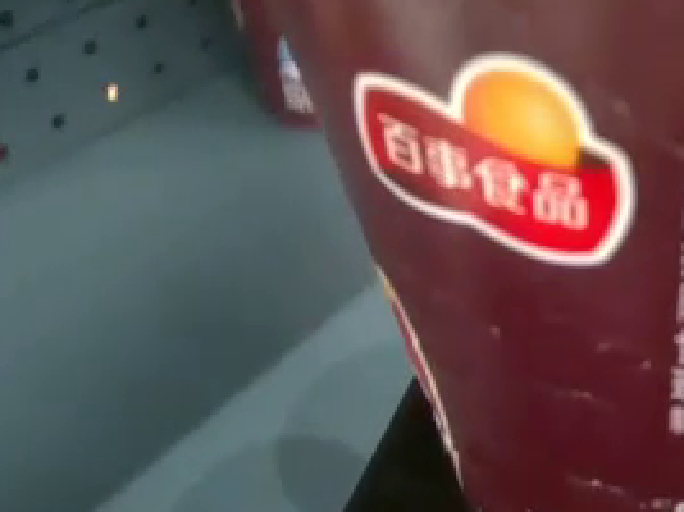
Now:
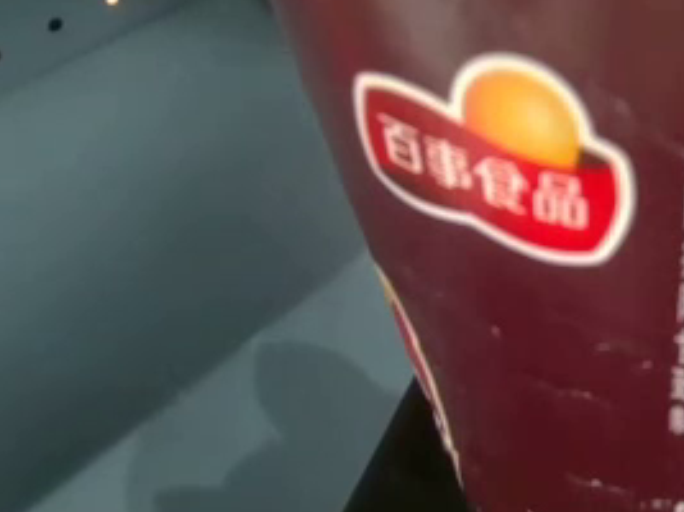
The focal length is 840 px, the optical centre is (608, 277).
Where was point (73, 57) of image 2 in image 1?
[74, 150]
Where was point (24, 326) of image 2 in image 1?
[31, 395]
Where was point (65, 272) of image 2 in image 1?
[68, 345]
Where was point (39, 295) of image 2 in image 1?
[45, 367]
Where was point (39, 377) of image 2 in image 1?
[45, 441]
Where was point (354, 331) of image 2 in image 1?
[333, 385]
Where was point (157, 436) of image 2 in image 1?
[152, 489]
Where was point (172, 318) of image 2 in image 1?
[166, 381]
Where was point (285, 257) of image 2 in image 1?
[269, 320]
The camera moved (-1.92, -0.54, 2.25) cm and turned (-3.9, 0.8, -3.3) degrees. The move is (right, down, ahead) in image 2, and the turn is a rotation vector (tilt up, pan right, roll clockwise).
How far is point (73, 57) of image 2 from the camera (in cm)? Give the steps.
Match in image 1: (74, 150)
Lens distortion: too large to triangulate
Depth ≈ 30.7 cm
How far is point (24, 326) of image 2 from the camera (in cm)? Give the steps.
Match in image 1: (31, 395)
Lens distortion: too large to triangulate
Depth ≈ 24.0 cm
